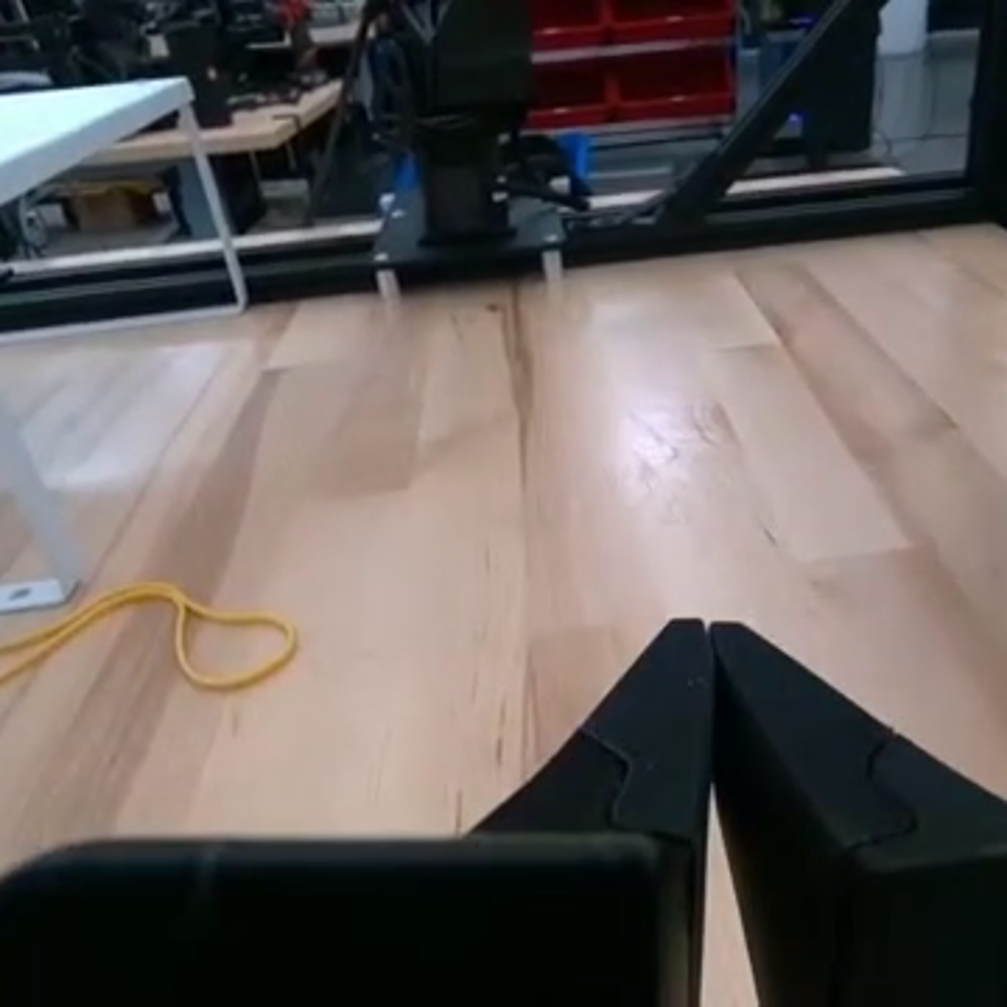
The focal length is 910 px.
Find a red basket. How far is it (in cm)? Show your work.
Pixel: (672, 85)
Edge pixels: (617, 90), (731, 80)
Span in the image = √((731 - 617)² + (90 - 80)²) = 114 px
True span ≈ 43.6 cm
Depth = focal length · true span / span in the image = 910 · 43.6 / 114 = 348.0 cm
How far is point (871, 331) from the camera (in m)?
0.479
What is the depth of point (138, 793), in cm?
24.5
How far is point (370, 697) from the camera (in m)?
0.270
